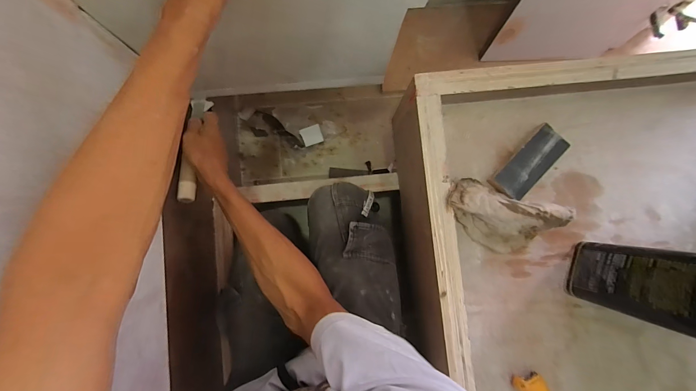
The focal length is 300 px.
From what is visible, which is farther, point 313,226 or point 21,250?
point 313,226

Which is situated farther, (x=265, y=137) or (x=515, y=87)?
(x=265, y=137)

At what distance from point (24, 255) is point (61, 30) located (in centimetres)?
21.4

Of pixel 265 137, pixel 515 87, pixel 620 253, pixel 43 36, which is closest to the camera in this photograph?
pixel 43 36

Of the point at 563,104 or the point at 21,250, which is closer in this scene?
the point at 21,250

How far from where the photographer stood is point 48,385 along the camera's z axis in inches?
6.76

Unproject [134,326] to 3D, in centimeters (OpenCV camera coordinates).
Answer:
(-23.6, 14.4, 33.3)

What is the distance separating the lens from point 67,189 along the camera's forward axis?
21.0 centimetres

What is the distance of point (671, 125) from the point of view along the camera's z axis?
1.557 ft

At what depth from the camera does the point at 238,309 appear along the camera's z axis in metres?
0.536

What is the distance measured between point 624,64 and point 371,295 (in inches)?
20.57

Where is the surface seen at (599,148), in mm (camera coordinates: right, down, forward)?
(392, -73, 471)

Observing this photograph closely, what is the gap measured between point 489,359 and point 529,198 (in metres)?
0.251

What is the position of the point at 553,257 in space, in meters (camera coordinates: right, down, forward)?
(0.320, 0.096, 0.470)

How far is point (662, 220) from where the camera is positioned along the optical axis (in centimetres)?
47.8

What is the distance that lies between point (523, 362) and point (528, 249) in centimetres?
17.1

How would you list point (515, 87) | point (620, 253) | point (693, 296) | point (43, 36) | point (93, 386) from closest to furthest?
point (93, 386), point (43, 36), point (693, 296), point (620, 253), point (515, 87)

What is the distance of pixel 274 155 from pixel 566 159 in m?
0.643

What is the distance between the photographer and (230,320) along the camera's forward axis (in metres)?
0.550

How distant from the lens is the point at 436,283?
1.384 ft

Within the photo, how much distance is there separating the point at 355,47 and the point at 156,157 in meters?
0.313

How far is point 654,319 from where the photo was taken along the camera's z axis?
335 millimetres

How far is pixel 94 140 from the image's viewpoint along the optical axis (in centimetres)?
22.5
